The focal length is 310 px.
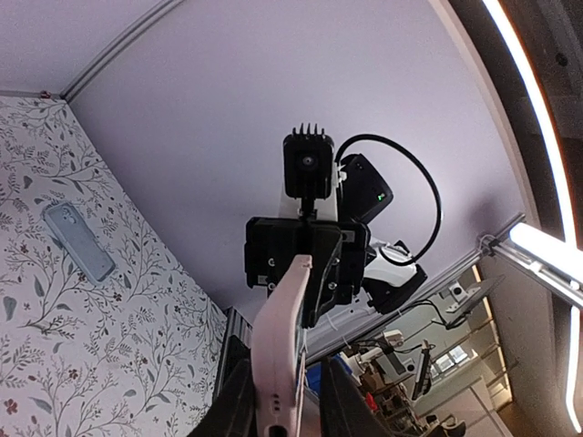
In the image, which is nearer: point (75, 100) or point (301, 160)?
point (301, 160)

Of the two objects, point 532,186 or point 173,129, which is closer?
point 173,129

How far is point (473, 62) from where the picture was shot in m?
1.978

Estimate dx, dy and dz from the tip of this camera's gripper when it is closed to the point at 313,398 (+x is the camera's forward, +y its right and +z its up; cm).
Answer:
(80.6, 8.2, -55.4)

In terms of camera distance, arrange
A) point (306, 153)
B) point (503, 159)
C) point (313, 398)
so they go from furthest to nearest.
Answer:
point (313, 398) > point (503, 159) > point (306, 153)

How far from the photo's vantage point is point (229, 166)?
723 mm

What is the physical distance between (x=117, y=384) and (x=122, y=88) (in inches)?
25.56

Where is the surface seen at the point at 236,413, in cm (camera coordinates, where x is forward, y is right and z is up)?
(6.2, -1.2, -4.7)

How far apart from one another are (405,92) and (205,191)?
55.7cm

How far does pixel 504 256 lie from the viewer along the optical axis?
70.4cm

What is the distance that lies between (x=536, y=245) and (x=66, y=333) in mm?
941

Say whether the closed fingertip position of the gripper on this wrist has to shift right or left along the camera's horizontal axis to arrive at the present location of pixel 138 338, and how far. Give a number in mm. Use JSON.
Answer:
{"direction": "left", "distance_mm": 247}

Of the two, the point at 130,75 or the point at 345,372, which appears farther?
the point at 130,75

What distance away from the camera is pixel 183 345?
1.762ft

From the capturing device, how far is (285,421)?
7.2cm

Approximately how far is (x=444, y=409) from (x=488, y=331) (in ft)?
7.139

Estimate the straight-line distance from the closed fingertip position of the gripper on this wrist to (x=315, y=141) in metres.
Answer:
0.152

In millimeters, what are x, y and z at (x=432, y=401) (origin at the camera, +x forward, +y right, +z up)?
(3414, 1960, -2554)

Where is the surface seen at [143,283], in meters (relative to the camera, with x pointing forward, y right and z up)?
(0.547, -0.281, -0.134)

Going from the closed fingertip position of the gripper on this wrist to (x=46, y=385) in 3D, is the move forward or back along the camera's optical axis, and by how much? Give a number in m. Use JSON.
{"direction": "forward", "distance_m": 0.148}

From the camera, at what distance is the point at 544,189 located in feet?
7.279

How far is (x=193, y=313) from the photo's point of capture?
64.1 centimetres

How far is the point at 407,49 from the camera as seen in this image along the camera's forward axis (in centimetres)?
67.4

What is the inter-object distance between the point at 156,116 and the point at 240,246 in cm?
38.4

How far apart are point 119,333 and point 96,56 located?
636 millimetres

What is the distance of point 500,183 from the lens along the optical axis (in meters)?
0.790

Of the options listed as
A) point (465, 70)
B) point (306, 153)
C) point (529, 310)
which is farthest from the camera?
point (529, 310)
